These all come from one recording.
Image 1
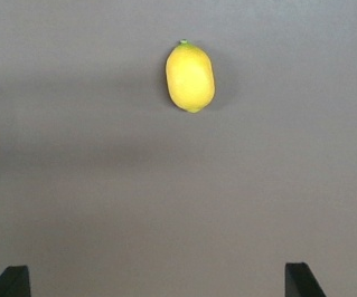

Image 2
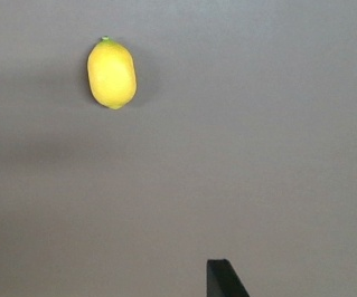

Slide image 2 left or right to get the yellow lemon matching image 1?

right

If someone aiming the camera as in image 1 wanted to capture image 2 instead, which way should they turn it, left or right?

right

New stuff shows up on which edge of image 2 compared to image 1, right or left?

right

